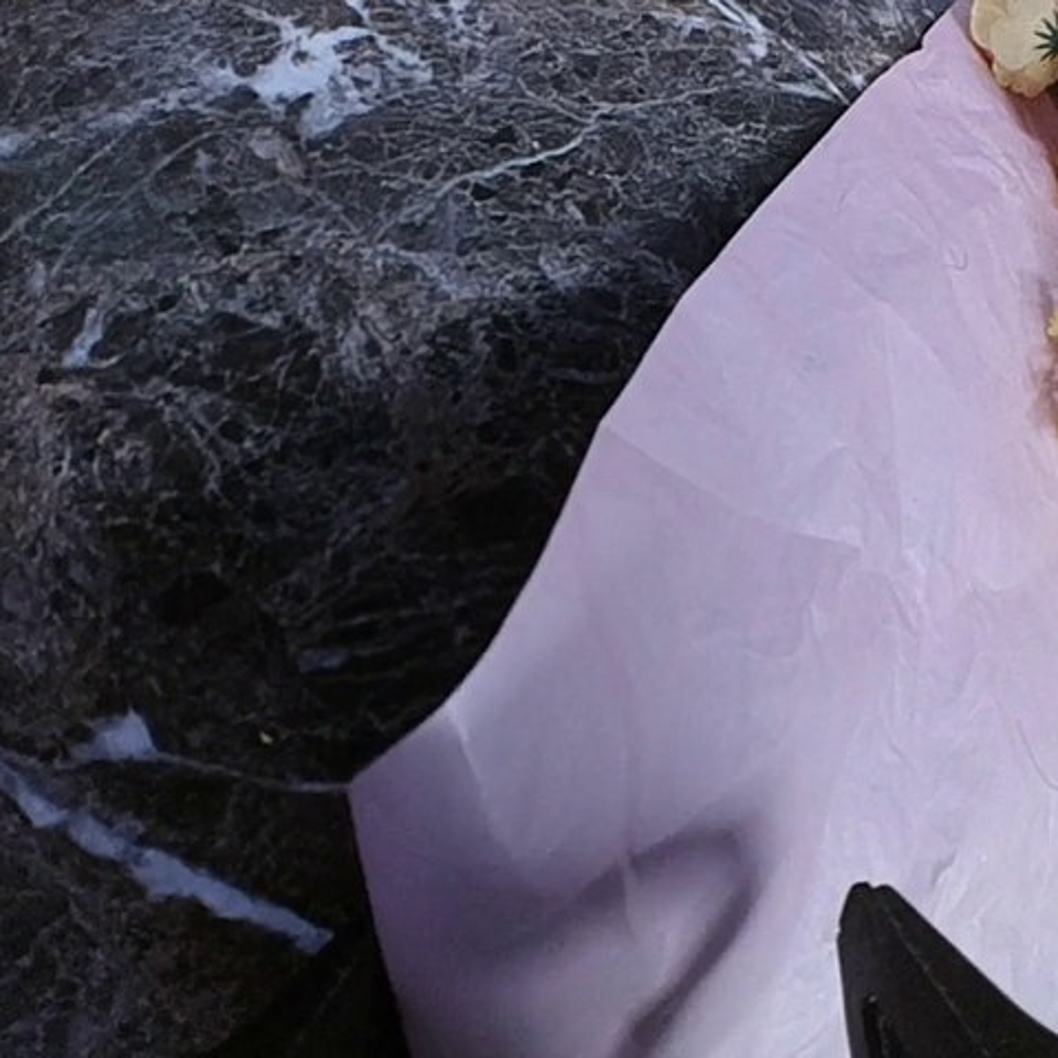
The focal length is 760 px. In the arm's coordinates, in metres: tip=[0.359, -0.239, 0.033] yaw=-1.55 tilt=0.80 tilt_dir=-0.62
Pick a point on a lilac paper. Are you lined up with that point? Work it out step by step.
Lilac paper: at (803, 660)
Spot straight below the gripper: (598, 915)
Error right in the picture ≈ 0.044 m
Error up in the picture ≈ 0.038 m
Picture right, in the arm's axes = (cos(yaw), sin(yaw)) = (cos(-1.55), sin(-1.55)) = (0.021, -1.000)
Picture up, in the arm's axes = (-sin(yaw), cos(yaw)) = (1.000, 0.021)
Move = error right × picture right + error up × picture up = 0.044 × (0.021, -1.000) + 0.038 × (1.000, 0.021) = (0.039, -0.043) m
Goal = tip + move = (0.359, -0.239) + (0.039, -0.043) = (0.398, -0.282) m
Length of the move = √(0.039² + (-0.043)²) = 0.058 m
Lined up (within 0.02 m)? 0.058 ≥ 0.02, so no
